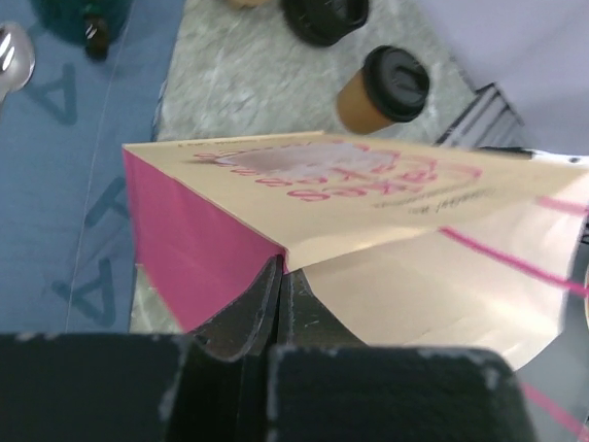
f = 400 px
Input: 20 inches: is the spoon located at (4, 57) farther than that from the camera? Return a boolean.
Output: False
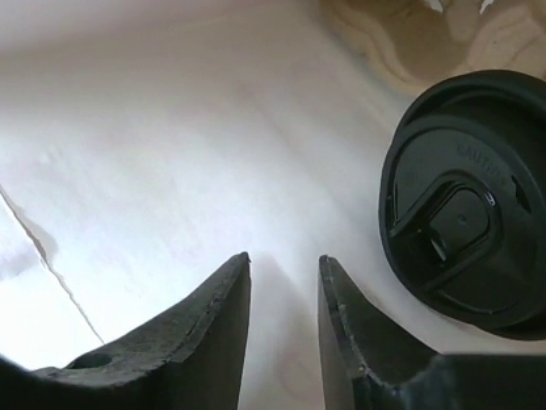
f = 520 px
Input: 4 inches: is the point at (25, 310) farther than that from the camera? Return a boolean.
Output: True
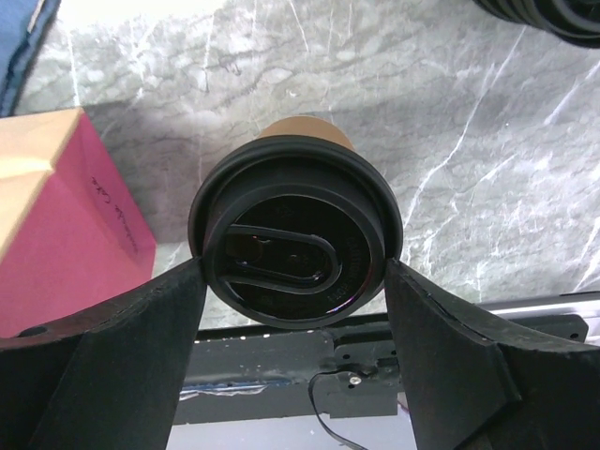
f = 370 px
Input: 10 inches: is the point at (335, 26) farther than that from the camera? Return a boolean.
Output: False
